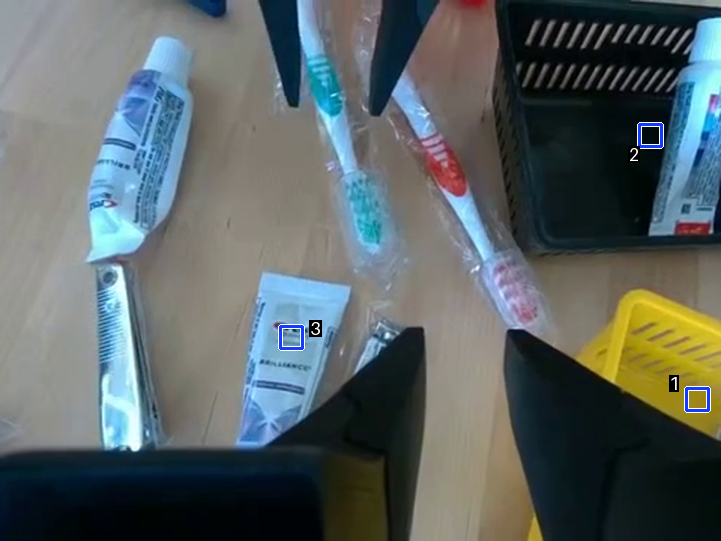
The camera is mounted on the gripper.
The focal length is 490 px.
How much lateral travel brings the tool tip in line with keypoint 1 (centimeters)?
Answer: right 11.1 centimetres
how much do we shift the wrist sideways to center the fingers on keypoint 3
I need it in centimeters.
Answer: left 6.2 centimetres
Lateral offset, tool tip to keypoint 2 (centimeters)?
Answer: right 11.0 centimetres
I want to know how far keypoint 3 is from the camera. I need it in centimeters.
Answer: ~19.0 centimetres
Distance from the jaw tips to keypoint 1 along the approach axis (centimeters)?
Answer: ~8.5 centimetres
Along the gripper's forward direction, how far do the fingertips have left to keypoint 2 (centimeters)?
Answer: ~17.2 centimetres
